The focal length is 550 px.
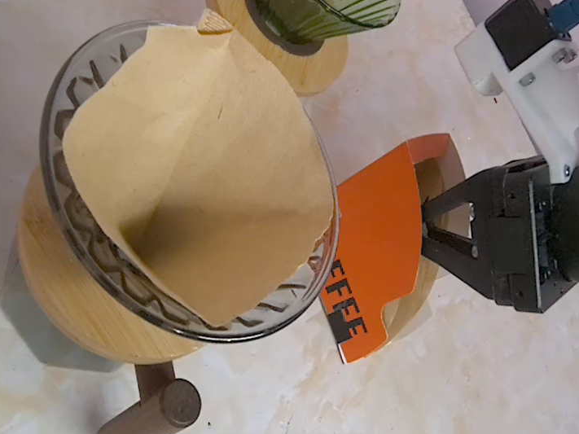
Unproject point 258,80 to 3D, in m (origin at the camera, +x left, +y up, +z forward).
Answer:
(0.012, 0.048, 0.208)

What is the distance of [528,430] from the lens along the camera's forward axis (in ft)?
1.598

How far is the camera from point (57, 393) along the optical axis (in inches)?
11.10

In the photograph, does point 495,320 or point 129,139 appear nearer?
point 129,139

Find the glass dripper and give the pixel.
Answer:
[96, 271]

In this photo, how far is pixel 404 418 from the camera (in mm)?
411

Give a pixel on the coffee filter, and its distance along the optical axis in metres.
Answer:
[206, 161], 0.223 metres

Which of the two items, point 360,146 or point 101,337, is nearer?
point 101,337

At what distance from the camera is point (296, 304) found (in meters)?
0.182

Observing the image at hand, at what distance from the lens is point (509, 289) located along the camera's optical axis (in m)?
0.279

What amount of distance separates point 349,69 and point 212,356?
0.302 metres

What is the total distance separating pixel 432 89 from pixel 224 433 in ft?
1.371

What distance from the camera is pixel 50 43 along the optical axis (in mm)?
354

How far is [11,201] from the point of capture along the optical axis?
305 mm

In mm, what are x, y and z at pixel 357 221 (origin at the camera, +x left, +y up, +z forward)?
(-46, -3, 372)

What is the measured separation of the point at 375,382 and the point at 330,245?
0.784 feet

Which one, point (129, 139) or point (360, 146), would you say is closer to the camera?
point (129, 139)

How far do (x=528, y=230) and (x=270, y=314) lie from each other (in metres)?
0.151

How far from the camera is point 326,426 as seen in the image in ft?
1.215
